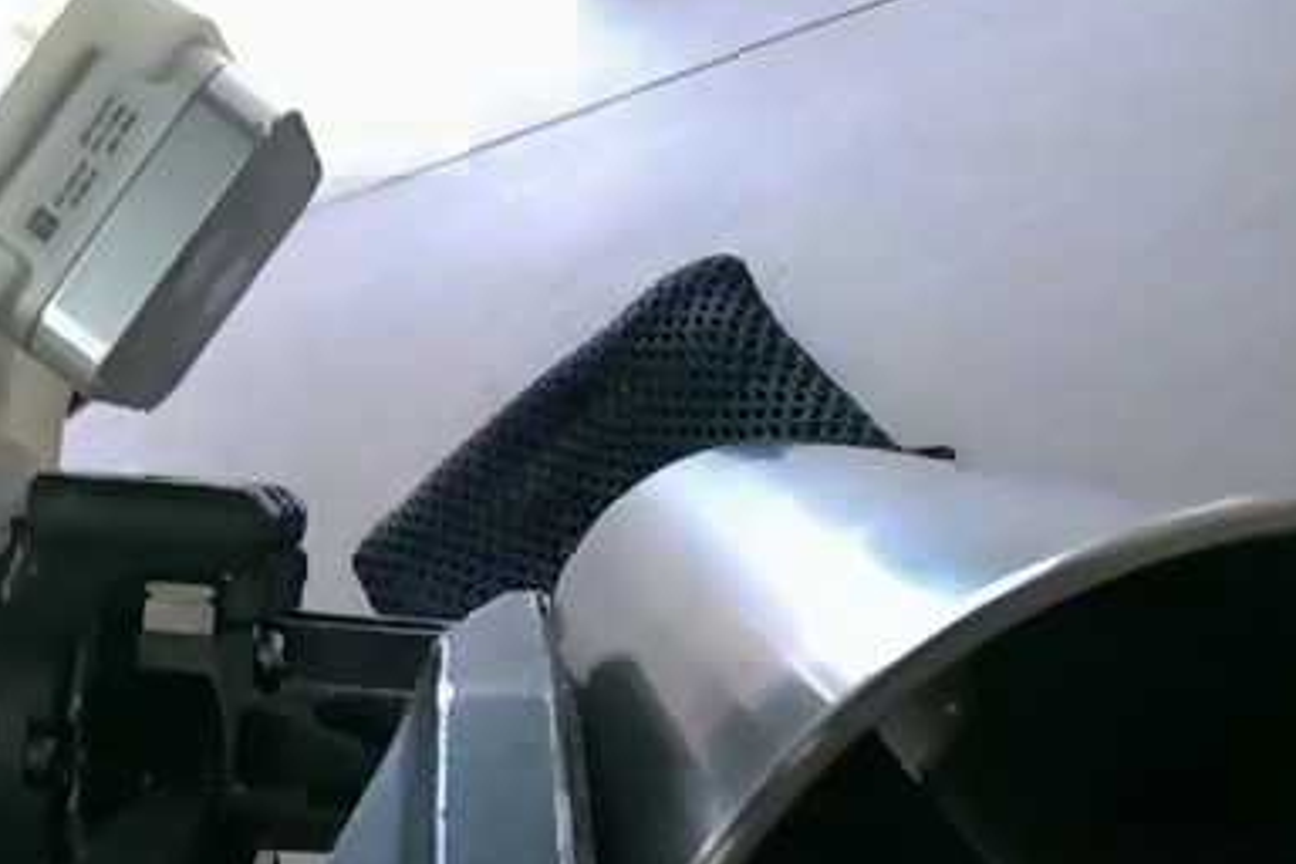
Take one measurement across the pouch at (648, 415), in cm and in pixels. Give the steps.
Actual size: about 10.2 cm
Opposite edges: (372, 528), (804, 352)
Size in pixels = sqrt((804 - 372)^2 + (528 - 352)^2) = 466 px
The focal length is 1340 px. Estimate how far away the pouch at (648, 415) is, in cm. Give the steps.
Distance = focal length * actual size / size in pixels = 1340 * 10.2 / 466 = 29.3 cm
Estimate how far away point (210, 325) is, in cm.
16.4
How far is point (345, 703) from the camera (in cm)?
15.3
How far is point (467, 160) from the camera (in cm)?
40.3
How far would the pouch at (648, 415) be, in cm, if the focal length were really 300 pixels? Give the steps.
Distance = focal length * actual size / size in pixels = 300 * 10.2 / 466 = 6.6 cm
